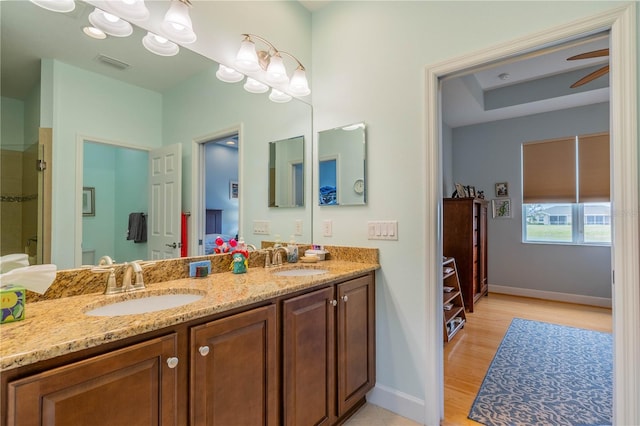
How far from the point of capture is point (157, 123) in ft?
5.02

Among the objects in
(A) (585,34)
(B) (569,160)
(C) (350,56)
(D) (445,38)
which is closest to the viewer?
(A) (585,34)

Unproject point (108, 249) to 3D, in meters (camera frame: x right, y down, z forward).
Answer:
(-0.94, 0.16, 1.34)

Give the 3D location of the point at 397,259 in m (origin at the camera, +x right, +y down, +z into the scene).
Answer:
(0.50, 0.30, 1.93)

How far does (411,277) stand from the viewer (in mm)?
1873

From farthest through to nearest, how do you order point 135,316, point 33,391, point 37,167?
point 37,167
point 135,316
point 33,391

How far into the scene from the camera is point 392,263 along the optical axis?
6.40 feet

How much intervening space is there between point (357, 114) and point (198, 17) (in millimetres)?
1116

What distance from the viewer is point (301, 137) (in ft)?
7.84

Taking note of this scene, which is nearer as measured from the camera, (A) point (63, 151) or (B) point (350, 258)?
(A) point (63, 151)

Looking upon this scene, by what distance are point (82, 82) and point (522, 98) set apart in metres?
4.83

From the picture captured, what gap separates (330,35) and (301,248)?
1.64m

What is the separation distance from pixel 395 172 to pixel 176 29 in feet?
4.77

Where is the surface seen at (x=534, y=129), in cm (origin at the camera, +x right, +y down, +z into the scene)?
(326, -127, 459)

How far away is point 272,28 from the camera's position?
211 cm

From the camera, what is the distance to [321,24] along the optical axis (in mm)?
2357

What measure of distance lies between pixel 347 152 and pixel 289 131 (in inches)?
19.6

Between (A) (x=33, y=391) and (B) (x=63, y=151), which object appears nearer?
(A) (x=33, y=391)

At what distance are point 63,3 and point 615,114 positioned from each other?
2394 mm

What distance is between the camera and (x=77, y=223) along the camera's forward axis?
1268mm

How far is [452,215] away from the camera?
401cm

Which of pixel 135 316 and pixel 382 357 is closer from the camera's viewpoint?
pixel 135 316

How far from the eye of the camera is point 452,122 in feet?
16.5
